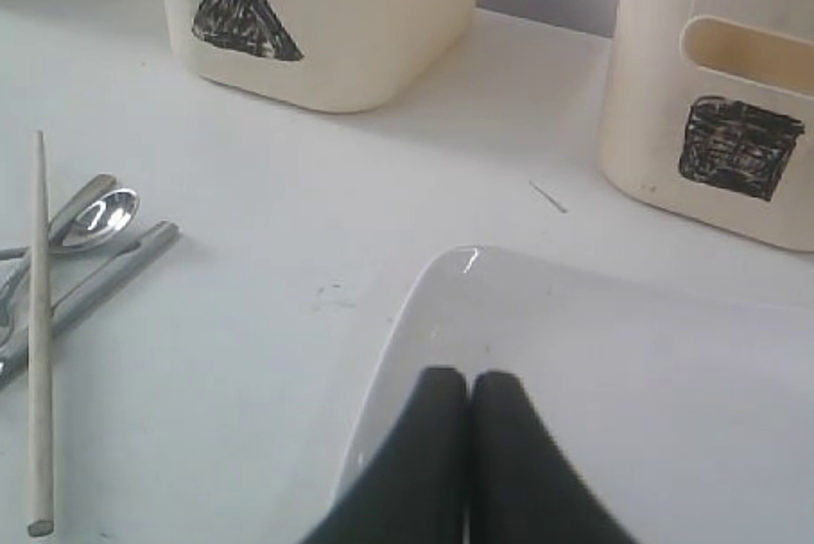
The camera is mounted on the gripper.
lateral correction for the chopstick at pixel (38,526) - 13.9 centimetres left
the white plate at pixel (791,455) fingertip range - 28.3 centimetres
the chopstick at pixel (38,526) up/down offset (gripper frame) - 13.3 centimetres down
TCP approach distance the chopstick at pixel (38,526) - 13.5 centimetres
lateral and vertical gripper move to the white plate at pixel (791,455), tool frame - 13.3 centimetres right and 15.4 centimetres down
